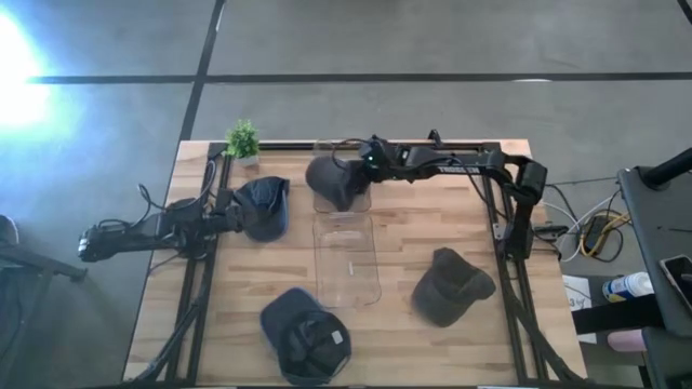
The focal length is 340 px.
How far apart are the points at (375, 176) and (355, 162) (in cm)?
6.9
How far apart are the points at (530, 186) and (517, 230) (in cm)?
22.5
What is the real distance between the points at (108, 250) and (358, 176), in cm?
68.4
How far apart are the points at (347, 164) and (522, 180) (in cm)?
43.2
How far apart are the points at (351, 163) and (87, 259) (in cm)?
73.7
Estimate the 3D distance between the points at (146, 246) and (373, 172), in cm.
63.7
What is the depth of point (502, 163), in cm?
70.5
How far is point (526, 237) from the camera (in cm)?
88.0
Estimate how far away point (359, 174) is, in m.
0.942
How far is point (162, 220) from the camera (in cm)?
83.2
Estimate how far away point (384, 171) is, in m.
0.901
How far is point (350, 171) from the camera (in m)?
0.933
